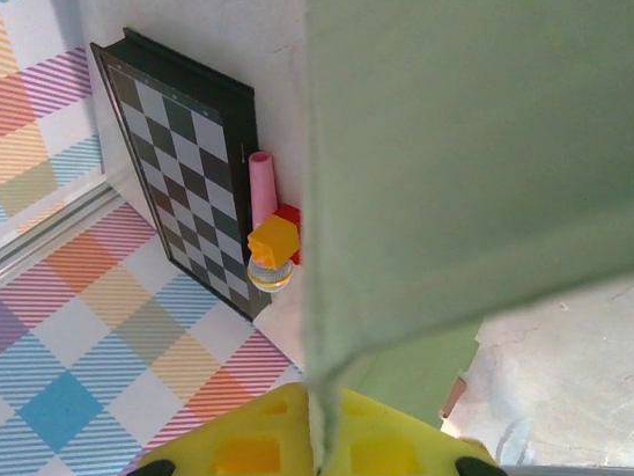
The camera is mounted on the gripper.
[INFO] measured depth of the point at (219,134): 15.6 in
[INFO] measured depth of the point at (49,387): 27.3 in
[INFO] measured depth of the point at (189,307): 32.1 in
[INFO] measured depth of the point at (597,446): 15.9 in
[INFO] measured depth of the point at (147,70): 16.2 in
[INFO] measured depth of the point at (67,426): 26.8 in
